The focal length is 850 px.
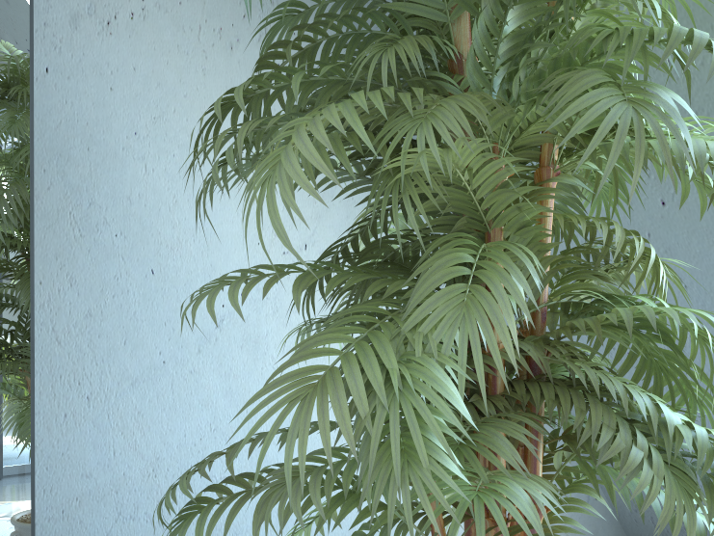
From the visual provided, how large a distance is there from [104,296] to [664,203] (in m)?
1.38

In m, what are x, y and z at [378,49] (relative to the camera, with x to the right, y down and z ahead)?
(0.03, -0.29, 1.15)

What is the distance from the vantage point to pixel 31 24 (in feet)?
6.37

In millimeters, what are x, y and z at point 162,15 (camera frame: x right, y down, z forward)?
(-487, -630, 2126)

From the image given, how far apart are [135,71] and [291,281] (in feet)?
2.23

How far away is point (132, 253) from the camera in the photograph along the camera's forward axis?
2049mm

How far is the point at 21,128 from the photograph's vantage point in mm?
1918

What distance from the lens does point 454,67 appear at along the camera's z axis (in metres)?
1.29

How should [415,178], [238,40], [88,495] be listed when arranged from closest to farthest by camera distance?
[415,178] < [88,495] < [238,40]

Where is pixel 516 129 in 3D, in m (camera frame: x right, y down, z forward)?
(0.23, -0.20, 1.24)

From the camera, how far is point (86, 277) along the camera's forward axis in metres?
1.98

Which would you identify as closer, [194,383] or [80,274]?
[80,274]

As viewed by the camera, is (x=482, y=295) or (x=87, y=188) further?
(x=87, y=188)

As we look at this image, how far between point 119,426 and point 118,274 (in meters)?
0.36

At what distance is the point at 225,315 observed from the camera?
220 centimetres

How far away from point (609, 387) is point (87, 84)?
4.70 feet

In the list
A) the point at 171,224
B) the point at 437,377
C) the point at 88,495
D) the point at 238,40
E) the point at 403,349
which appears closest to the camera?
the point at 437,377

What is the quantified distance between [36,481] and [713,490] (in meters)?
1.43

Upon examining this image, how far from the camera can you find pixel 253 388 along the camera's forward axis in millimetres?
2238

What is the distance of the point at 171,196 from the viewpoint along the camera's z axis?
6.95 feet

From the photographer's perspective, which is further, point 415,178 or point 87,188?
point 87,188

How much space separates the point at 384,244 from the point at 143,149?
967 millimetres

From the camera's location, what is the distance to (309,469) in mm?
1072
